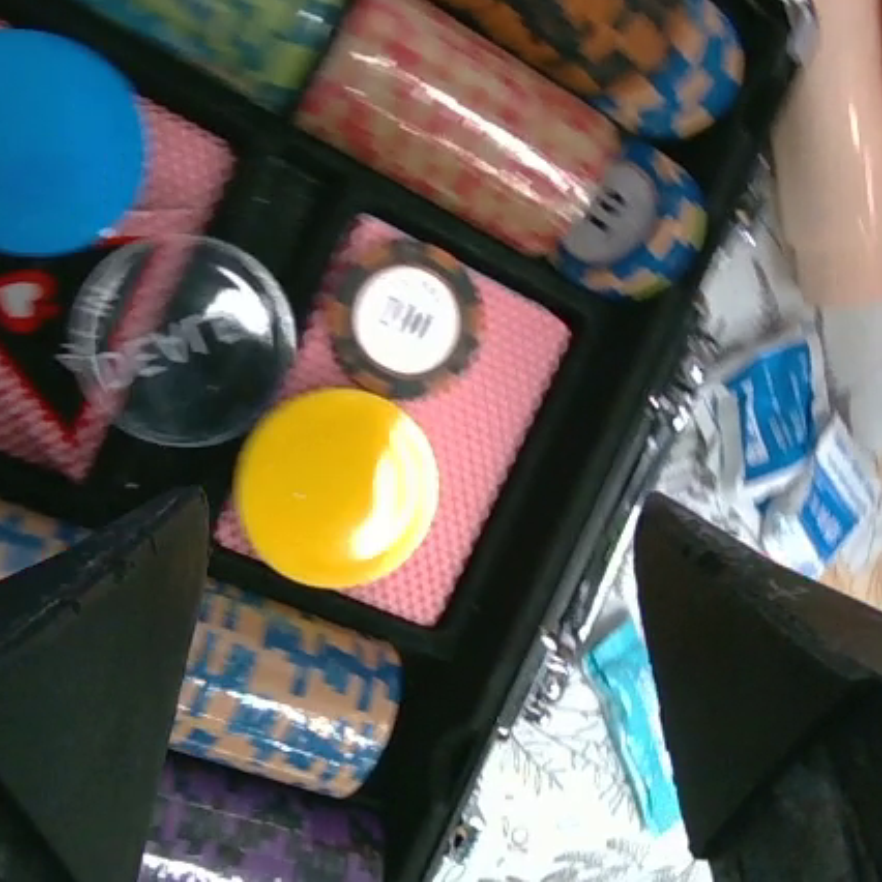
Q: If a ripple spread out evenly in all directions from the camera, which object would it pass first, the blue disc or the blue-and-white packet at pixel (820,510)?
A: the blue disc
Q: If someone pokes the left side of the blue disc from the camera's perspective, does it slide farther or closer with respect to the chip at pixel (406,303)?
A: closer
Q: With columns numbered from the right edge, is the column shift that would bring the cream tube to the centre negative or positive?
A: positive
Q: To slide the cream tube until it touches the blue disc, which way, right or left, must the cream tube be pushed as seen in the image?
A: left
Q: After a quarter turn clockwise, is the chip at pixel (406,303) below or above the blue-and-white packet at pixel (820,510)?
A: above
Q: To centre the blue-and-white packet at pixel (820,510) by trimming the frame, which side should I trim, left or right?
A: left
